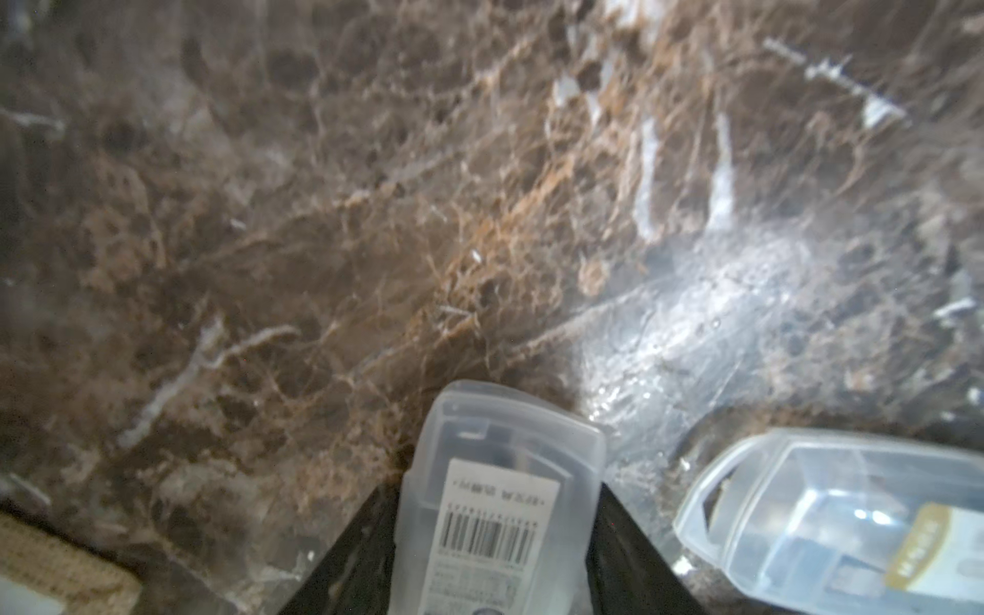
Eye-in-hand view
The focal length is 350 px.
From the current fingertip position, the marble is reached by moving 1.4 inches to the right, 2.8 inches up and 0.7 inches forward.
